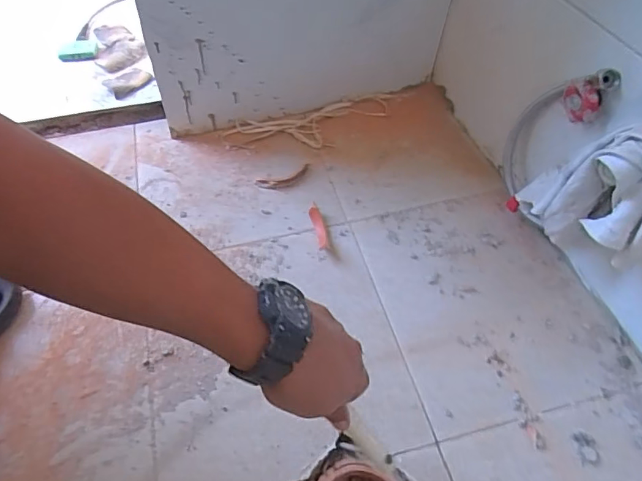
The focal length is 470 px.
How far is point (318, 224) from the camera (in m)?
0.666
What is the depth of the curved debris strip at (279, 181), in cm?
74.3
